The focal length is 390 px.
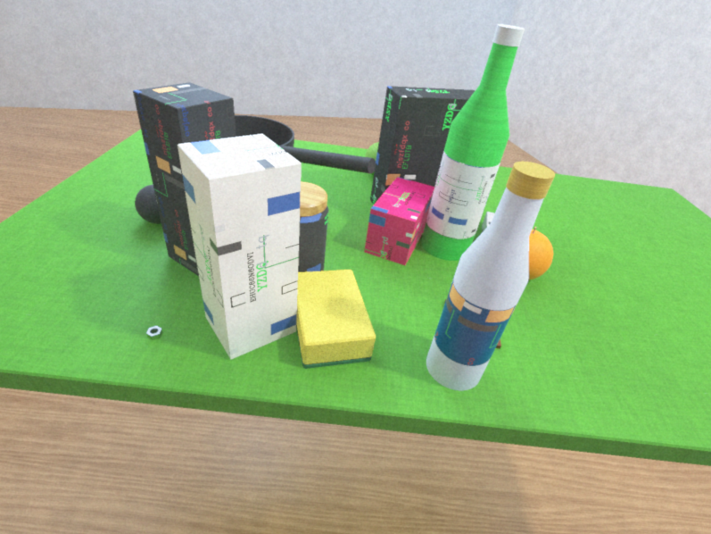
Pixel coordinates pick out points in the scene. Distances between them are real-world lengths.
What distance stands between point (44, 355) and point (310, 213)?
0.30m

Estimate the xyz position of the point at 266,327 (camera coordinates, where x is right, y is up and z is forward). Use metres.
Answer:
(-0.093, -0.063, 0.413)

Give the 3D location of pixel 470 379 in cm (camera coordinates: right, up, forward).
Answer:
(11.7, -11.5, 40.1)

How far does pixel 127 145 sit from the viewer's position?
79.2 centimetres

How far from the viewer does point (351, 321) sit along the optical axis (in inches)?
16.43

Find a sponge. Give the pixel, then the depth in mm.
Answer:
[332, 320], 416 mm

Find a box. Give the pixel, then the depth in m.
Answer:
(244, 237), 0.333 m

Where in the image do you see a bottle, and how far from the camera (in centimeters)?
(488,283), 32.7 centimeters

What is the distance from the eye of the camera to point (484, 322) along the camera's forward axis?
350 millimetres

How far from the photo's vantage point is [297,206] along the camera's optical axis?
350 millimetres

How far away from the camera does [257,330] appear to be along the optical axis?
40.8cm

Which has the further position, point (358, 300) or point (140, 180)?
point (140, 180)

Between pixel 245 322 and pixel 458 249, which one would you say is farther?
pixel 458 249

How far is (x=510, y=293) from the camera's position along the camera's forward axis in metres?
0.33

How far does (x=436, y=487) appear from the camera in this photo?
120.4cm

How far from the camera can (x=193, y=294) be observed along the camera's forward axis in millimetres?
478

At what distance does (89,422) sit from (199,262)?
3.913 ft

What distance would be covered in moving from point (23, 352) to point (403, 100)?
540 mm

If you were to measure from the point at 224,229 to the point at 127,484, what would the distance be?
115.7 centimetres

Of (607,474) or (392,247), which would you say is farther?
(607,474)
